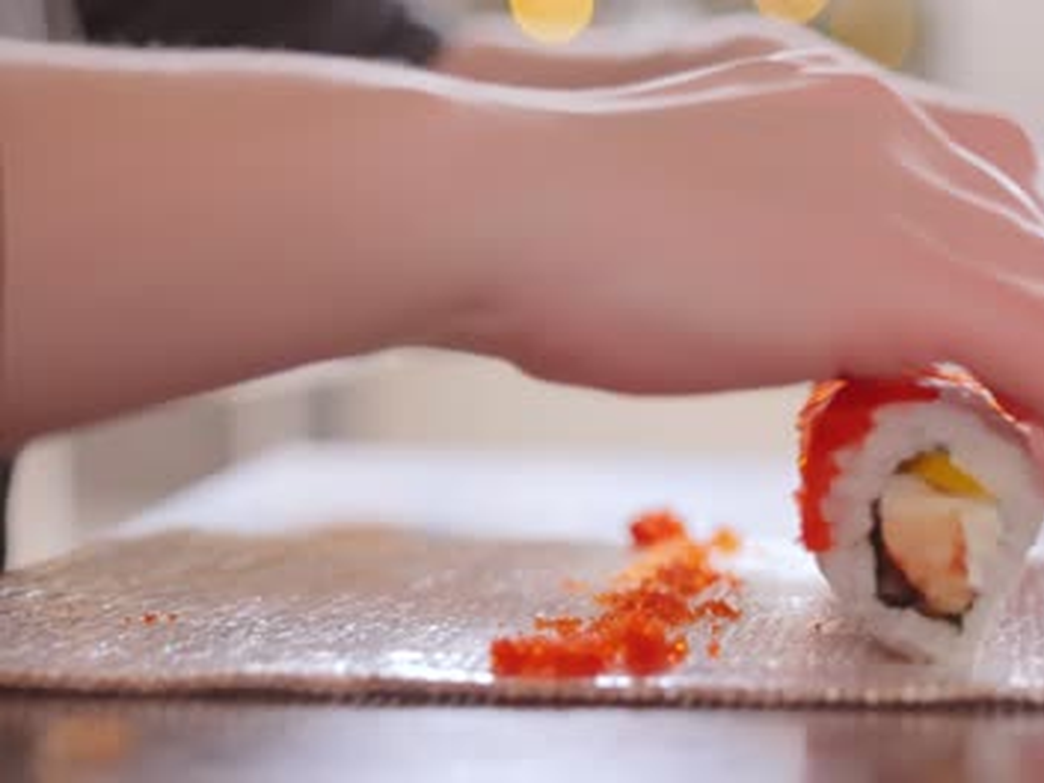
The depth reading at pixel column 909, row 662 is 0.528 m.
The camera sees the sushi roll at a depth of 0.530 m.
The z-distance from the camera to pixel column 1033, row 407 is 0.531 m.
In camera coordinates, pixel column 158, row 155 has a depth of 0.520 m.
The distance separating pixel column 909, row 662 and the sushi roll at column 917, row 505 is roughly 0.028 m.
